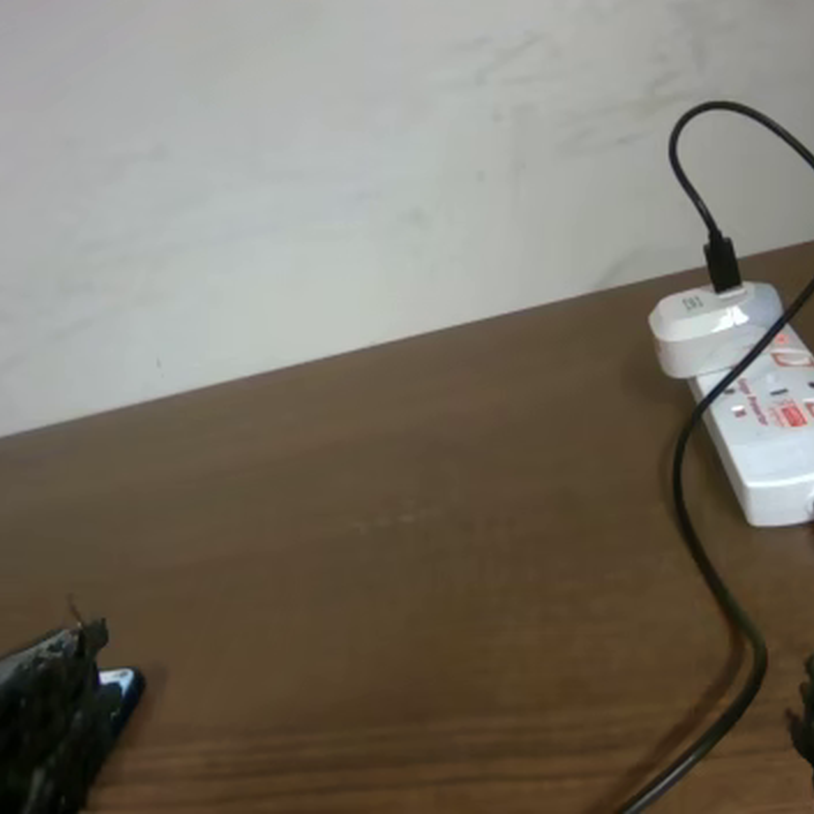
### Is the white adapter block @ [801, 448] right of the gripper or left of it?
right

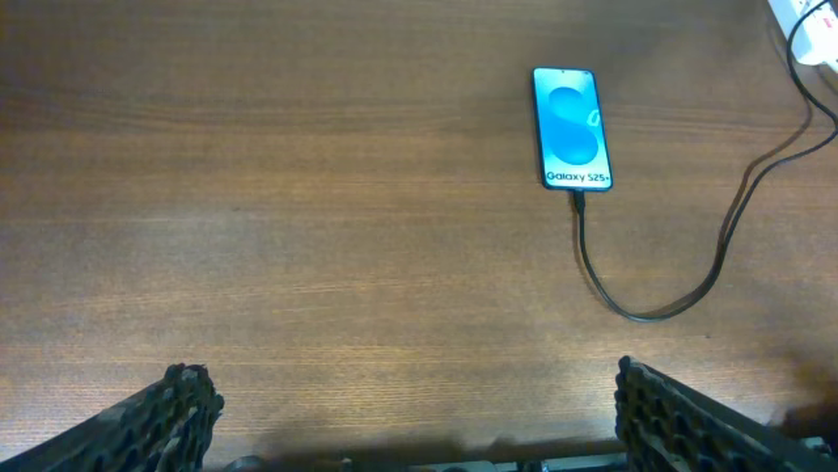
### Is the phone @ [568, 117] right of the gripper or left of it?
right

